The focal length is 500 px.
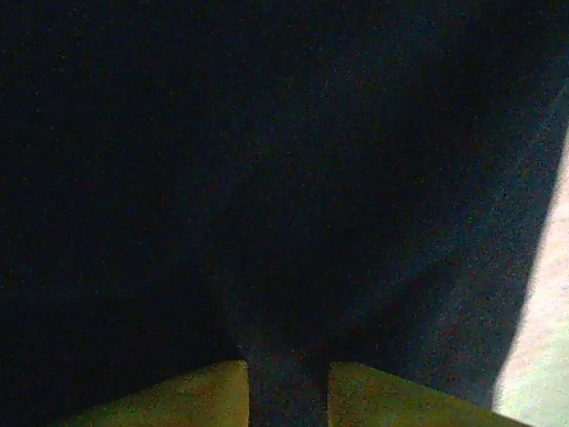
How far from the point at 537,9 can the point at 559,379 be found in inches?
6.93

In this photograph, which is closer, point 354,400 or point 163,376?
point 354,400

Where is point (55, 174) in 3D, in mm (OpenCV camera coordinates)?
(-36, -6, 77)

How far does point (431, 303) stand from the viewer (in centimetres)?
13.6

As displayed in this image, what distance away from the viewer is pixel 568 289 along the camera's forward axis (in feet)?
0.623

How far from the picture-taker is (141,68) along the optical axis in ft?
0.256

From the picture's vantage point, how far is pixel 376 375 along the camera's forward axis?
0.272 ft

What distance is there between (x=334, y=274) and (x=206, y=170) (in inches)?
1.54

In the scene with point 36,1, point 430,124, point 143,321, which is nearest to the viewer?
point 36,1

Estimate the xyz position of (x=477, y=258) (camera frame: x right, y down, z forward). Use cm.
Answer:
(5.8, 1.4, 14.9)

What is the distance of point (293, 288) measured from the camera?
0.350ft

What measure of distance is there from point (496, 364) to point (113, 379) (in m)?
0.143

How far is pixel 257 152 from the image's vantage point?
9.3 cm

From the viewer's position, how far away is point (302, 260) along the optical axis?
0.106m

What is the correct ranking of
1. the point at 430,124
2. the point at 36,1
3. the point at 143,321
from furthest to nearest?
1. the point at 430,124
2. the point at 143,321
3. the point at 36,1

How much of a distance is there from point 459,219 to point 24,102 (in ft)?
0.334

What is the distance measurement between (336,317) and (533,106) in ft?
0.246

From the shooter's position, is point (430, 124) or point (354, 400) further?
point (430, 124)

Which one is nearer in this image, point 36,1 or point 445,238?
point 36,1

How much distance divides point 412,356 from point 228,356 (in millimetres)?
60

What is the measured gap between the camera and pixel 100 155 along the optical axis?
79 millimetres

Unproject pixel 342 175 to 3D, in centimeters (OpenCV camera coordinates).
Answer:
(1.2, -0.8, 10.6)

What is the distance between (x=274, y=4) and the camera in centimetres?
8.4
